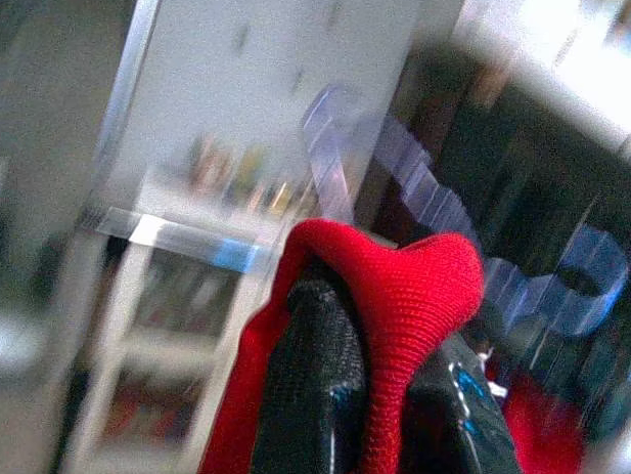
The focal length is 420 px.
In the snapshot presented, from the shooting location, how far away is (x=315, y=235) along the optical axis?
0.088 m

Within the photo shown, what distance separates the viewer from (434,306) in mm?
62

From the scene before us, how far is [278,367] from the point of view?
6.4 centimetres

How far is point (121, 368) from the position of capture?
0.953m

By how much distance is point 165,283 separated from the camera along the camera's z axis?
98.0 cm

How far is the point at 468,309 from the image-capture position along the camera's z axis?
6.8 centimetres

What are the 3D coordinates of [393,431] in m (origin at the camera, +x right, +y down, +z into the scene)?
(0.011, 0.028, 0.059)

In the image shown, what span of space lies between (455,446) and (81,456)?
109.4 cm

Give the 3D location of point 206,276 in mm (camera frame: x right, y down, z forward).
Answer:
(-263, 96, 1006)

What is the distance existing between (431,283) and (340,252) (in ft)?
0.062

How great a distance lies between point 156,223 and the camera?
930mm

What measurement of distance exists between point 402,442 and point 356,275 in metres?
0.027

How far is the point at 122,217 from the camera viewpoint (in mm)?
920

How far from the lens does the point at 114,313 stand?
0.933m

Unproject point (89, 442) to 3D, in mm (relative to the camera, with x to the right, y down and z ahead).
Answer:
(-494, 449, 911)

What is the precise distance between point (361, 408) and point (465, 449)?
1.5 centimetres
